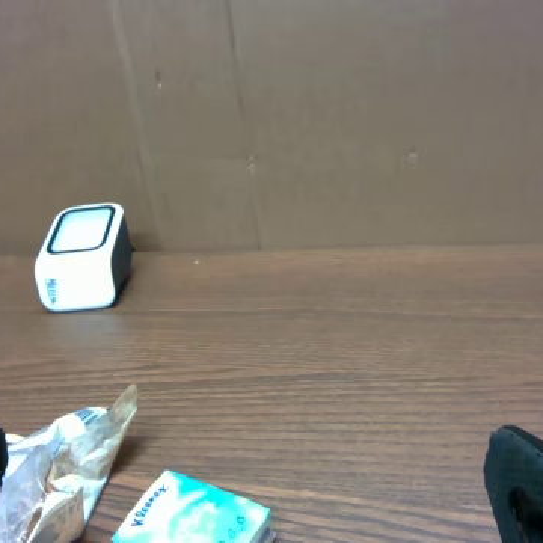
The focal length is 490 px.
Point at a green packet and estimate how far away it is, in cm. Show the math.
Location: (189, 512)
Edges: (134, 506), (266, 506)
Span in pixels = 266 - 134 = 132 px
True span ≈ 7.5 cm
Depth = focal length · true span / span in pixels = 490 · 7.5 / 132 = 27.8 cm
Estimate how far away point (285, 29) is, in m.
0.531
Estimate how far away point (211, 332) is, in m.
0.484
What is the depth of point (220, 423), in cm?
36.7
